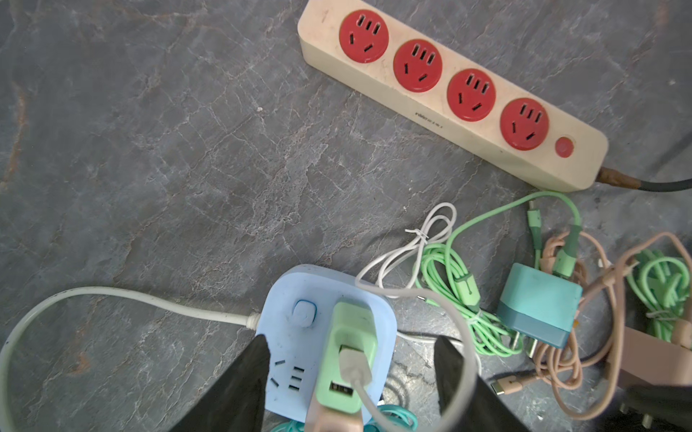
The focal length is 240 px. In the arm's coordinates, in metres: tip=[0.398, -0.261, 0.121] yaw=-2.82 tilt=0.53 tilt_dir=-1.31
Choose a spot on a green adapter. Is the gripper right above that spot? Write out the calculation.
Green adapter: pixel (351, 336)
Going straight down, the gripper lands at: (349, 315)
Error right in the image ≈ 0.001 m
Error up in the image ≈ -0.008 m
Image right, in the arm's axes = (cos(yaw), sin(yaw)) = (cos(-2.82), sin(-2.82)) = (-0.949, -0.316)
Image up, in the arm's axes = (-sin(yaw), cos(yaw)) = (0.316, -0.949)
Move = error right * image right + error up * image up = 0.001 * (-0.949, -0.316) + (-0.008) * (0.316, -0.949) = (-0.003, 0.007) m
Goal = tip + move = (0.398, -0.261) + (-0.003, 0.007) = (0.395, -0.254) m
Length of the move = sqrt((-0.003)^2 + 0.007^2) = 0.008 m
Lined up (within 0.02 m)? 0.008 < 0.02, so yes
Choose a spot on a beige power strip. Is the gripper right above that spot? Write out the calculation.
Beige power strip: pixel (449, 93)
Going straight down, the gripper lands at: (349, 315)
Error right in the image ≈ 0.074 m
Error up in the image ≈ 0.137 m
Image right, in the arm's axes = (cos(yaw), sin(yaw)) = (cos(-2.82), sin(-2.82)) = (-0.949, -0.316)
Image up, in the arm's axes = (-sin(yaw), cos(yaw)) = (0.316, -0.949)
Move = error right * image right + error up * image up = 0.074 * (-0.949, -0.316) + 0.137 * (0.316, -0.949) = (-0.027, -0.153) m
Goal = tip + move = (0.398, -0.261) + (-0.027, -0.153) = (0.371, -0.414) m
Length of the move = sqrt((-0.027)^2 + (-0.153)^2) = 0.155 m
Lined up (within 0.02 m)? 0.155 >= 0.02, so no
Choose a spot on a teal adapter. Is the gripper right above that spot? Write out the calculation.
Teal adapter: pixel (540, 302)
Going straight down, the gripper lands at: (349, 315)
Error right in the image ≈ 0.135 m
Error up in the image ≈ -0.004 m
Image right, in the arm's axes = (cos(yaw), sin(yaw)) = (cos(-2.82), sin(-2.82)) = (-0.949, -0.316)
Image up, in the arm's axes = (-sin(yaw), cos(yaw)) = (0.316, -0.949)
Move = error right * image right + error up * image up = 0.135 * (-0.949, -0.316) + (-0.004) * (0.316, -0.949) = (-0.129, -0.039) m
Goal = tip + move = (0.398, -0.261) + (-0.129, -0.039) = (0.269, -0.300) m
Length of the move = sqrt((-0.129)^2 + (-0.039)^2) = 0.135 m
Lined up (within 0.02 m)? 0.135 >= 0.02, so no
